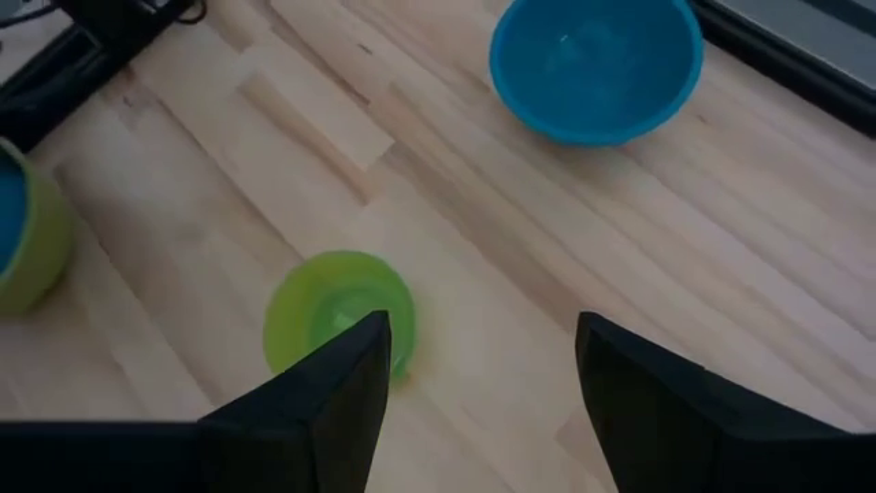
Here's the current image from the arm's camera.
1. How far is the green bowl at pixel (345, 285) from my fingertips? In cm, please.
It measures 28.9 centimetres.
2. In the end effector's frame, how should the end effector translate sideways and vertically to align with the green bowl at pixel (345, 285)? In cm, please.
Aligning the claw with the green bowl at pixel (345, 285) in the gripper's frame takes 9.3 centimetres to the left and 10.8 centimetres down.
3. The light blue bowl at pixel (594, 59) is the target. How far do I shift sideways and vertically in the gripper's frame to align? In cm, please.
It's 12.3 centimetres to the right and 7.5 centimetres up.
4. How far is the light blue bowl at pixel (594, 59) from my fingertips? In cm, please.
It measures 35.4 centimetres.
